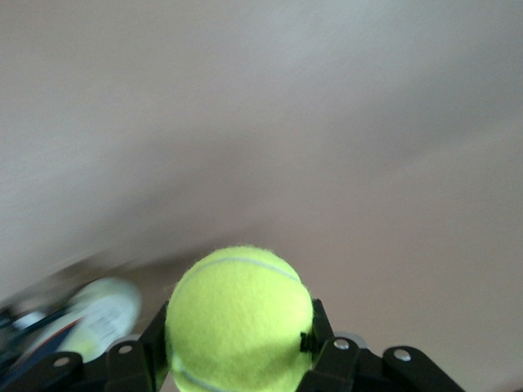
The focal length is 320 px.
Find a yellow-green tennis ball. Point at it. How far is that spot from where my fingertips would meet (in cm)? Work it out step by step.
Where the fingertips would meet: pixel (242, 312), depth ≈ 16.4 cm
Yellow-green tennis ball: pixel (240, 306), depth ≈ 12.3 cm
Forward = object depth − fingertip depth = 12.3 − 16.4 = -4.1 cm
Right of the fingertips ≈ 0.2 cm
Down from the fingertips ≈ -1.7 cm
Total distance = √(forward² + right² + down²) = √((-4.1)² + 0.2² + (-1.7)²) = 4.4 cm
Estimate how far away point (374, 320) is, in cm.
44.5
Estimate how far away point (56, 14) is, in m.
0.30
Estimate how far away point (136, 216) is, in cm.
37.3
